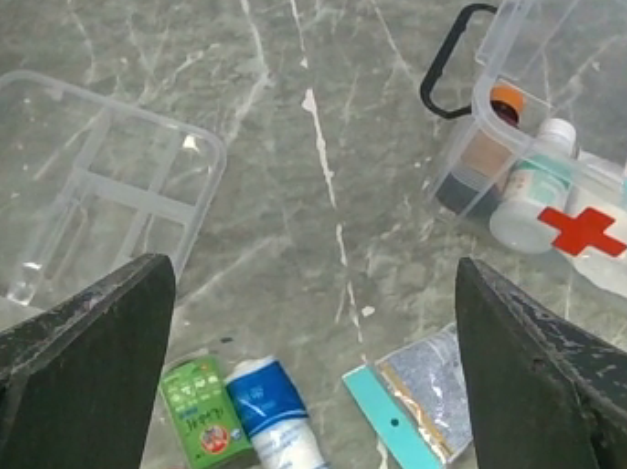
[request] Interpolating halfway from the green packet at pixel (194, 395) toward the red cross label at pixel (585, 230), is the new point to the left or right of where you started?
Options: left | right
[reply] right
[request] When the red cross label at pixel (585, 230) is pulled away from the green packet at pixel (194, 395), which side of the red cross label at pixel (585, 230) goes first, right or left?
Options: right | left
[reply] right
